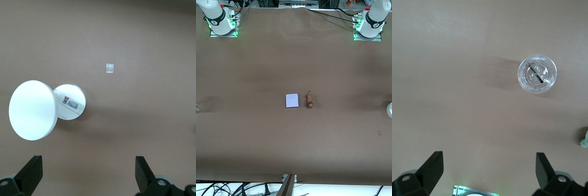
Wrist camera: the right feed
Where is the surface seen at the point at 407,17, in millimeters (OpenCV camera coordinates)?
(-272, -266, 538)

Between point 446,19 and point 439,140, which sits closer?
point 446,19

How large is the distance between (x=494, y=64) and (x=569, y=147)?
41.8 cm

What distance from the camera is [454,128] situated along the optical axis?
611mm

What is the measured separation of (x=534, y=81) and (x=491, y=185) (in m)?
0.491

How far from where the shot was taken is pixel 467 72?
21.88 inches

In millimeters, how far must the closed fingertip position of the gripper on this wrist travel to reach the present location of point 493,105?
409

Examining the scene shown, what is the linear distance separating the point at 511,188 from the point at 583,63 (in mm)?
555

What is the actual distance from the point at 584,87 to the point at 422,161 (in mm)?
680

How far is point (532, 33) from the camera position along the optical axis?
0.501 m

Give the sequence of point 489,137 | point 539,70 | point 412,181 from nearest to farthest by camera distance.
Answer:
point 412,181 → point 539,70 → point 489,137

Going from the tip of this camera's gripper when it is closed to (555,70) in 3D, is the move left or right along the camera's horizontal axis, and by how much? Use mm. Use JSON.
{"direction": "right", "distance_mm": 162}

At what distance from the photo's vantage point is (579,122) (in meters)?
0.548

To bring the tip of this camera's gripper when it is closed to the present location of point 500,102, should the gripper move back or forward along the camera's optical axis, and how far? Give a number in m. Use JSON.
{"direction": "forward", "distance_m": 0.402}

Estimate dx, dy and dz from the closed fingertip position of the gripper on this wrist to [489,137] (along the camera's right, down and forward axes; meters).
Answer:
(-0.003, 0.091, 0.439)

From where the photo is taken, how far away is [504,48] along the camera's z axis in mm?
522

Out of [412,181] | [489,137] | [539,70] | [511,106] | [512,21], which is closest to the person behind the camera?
[412,181]

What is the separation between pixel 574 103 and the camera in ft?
1.753

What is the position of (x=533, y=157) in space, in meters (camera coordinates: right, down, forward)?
(0.167, 0.231, 0.600)

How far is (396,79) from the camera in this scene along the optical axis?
593 millimetres

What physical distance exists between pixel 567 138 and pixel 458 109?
42.2 centimetres

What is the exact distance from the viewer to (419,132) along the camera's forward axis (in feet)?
2.076

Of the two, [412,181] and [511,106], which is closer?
[412,181]

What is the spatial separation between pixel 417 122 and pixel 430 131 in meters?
0.059

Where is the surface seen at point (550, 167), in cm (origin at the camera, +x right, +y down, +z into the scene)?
(4.6, 5.3, 11.6)

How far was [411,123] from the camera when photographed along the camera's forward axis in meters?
0.627

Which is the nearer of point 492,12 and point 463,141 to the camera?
point 492,12
